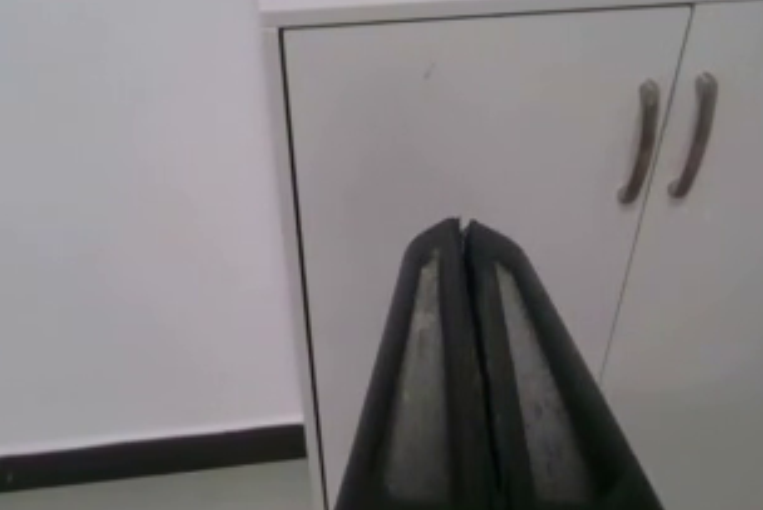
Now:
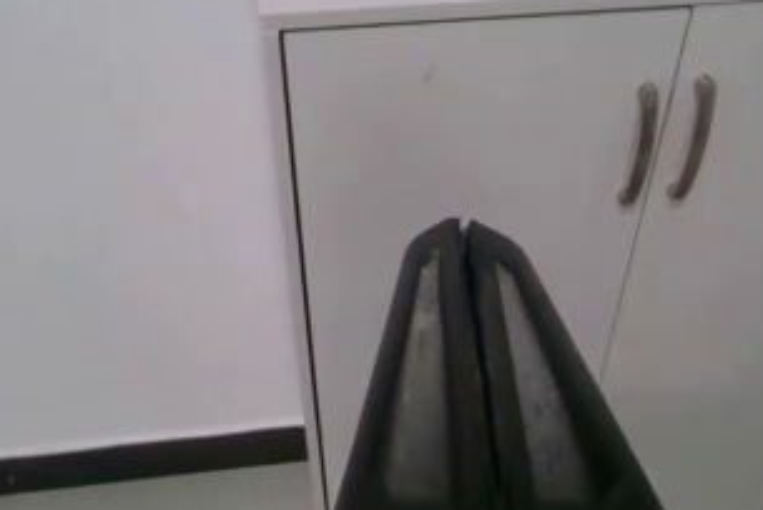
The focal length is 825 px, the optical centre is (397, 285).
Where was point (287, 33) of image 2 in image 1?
[286, 31]
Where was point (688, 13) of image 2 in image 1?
[690, 11]
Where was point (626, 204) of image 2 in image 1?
[626, 203]
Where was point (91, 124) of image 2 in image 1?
[90, 122]
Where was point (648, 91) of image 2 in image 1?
[649, 90]
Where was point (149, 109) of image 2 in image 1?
[148, 107]
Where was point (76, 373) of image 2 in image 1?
[75, 371]
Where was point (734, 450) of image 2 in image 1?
[733, 450]
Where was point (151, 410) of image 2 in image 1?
[150, 408]
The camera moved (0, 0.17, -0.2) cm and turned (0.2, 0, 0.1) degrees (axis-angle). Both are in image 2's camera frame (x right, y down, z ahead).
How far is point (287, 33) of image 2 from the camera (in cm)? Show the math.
In image 1: (286, 31)
Lens distortion: small
Corrected for the turn = (286, 31) rotated by (-0.2, 0, -0.1) degrees = (286, 34)
Parallax in x = 286 - 287 = -1 px, too small to triangulate
Estimated depth ≈ 51.7 cm
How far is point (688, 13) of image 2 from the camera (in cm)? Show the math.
In image 1: (690, 11)
Lens distortion: small
Corrected for the turn = (690, 11) rotated by (-0.2, 0, -0.1) degrees = (689, 14)
Parallax in x = 689 - 688 = 1 px, too small to triangulate
Estimated depth ≈ 57.0 cm
